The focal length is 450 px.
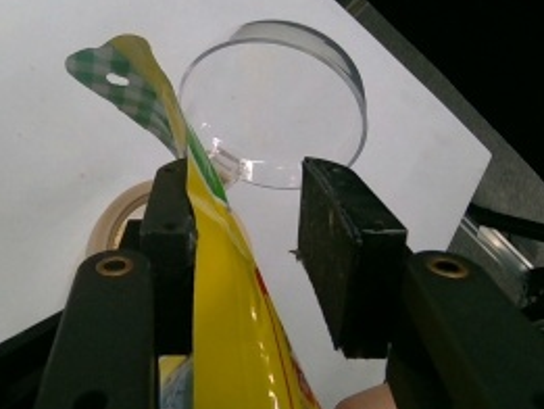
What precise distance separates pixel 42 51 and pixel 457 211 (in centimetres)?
37.7

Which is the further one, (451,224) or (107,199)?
(451,224)

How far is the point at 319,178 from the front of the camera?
101mm

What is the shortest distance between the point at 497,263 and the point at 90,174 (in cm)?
135.9

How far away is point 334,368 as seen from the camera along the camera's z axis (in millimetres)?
336

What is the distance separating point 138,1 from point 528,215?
1486 mm

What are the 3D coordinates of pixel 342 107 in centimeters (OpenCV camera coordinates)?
(2.7, -3.8, 17.9)

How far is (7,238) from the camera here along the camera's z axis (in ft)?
0.831

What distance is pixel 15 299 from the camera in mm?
247

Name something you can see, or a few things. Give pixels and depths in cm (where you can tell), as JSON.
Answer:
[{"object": "clear round dish", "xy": [276, 109]}, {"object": "beige tape roll", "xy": [111, 218], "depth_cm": 19.8}, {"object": "bag", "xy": [234, 339]}]

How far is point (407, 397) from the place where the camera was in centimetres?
7.8

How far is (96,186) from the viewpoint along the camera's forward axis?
0.289 m

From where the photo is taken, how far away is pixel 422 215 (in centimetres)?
41.9

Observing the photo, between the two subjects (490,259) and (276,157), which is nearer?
(276,157)

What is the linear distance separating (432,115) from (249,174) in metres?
0.309

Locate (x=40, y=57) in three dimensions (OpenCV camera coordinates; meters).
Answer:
(-0.163, -0.104, 0.296)

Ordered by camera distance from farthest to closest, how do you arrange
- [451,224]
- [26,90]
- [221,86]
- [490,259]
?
[490,259] → [451,224] → [26,90] → [221,86]

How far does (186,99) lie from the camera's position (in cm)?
18.9
